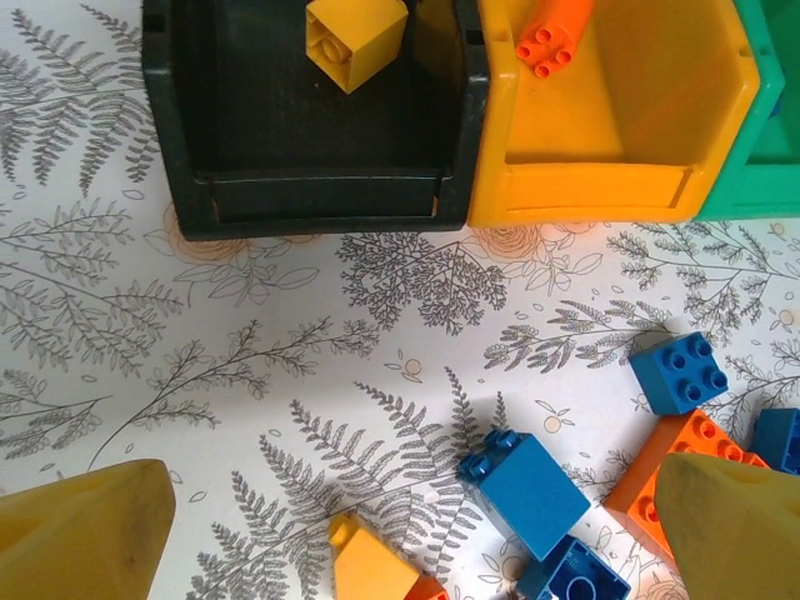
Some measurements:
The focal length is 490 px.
Q1. If crop_x is updated from the yellow lego at column 356, row 36's center x to the blue lego at column 526, row 488's center x, does the crop move toward the left or right?
A: right
B: left
A1. A

Q2. Cutting the print down the middle and keeping only the right piece, would you still have most of the blue lego at column 526, row 488?
A: yes
B: no
A2. A

Q3. For a person standing where the camera is and facing the same way, which hand, left or right, is nearer to the orange-yellow container at column 589, row 189?
A: right
B: left
A3. A

